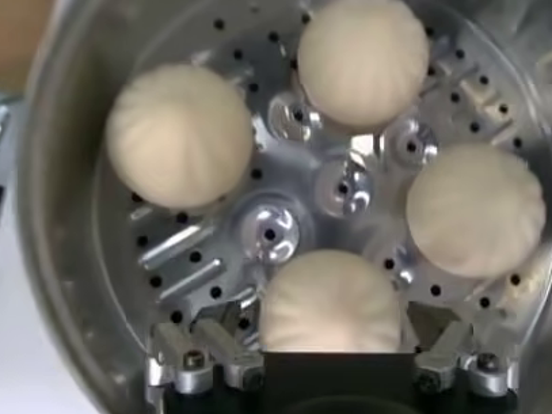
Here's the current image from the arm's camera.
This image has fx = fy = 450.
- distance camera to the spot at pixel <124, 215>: 25 cm
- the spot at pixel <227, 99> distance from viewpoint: 23 cm
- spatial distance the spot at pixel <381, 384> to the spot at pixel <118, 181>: 17 cm
